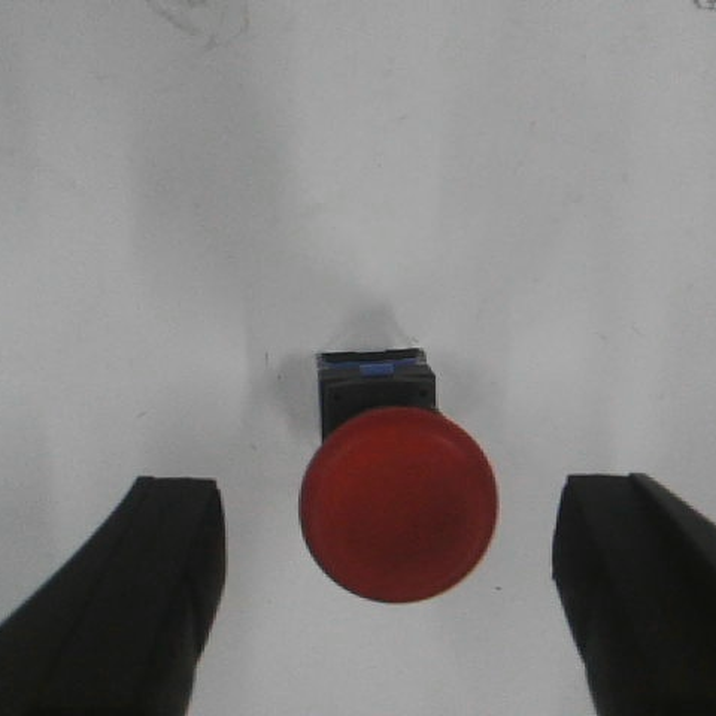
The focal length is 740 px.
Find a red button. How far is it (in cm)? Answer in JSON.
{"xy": [400, 495], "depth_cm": 14.3}
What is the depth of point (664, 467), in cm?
23.2
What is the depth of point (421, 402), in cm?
18.2
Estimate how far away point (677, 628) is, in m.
0.084
